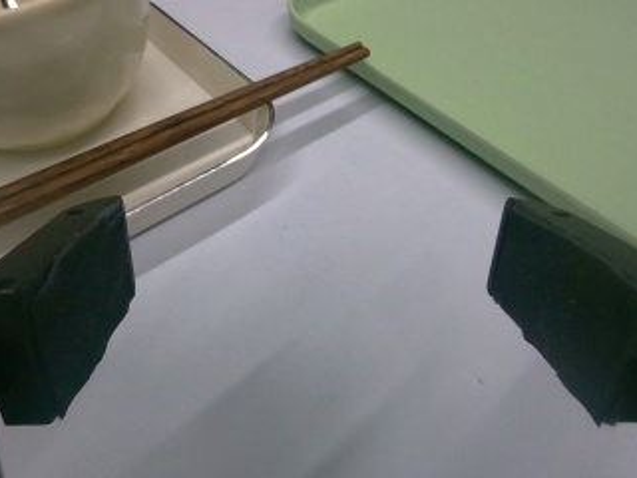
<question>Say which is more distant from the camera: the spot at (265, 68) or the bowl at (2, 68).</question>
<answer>the spot at (265, 68)</answer>
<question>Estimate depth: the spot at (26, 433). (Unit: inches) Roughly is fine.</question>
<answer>4 in</answer>
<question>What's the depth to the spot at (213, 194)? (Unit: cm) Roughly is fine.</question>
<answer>17 cm</answer>
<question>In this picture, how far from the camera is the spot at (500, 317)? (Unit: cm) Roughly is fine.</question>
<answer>15 cm</answer>
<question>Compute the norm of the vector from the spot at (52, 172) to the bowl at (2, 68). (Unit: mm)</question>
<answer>33 mm</answer>
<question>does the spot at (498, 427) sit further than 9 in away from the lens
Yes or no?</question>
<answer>no</answer>
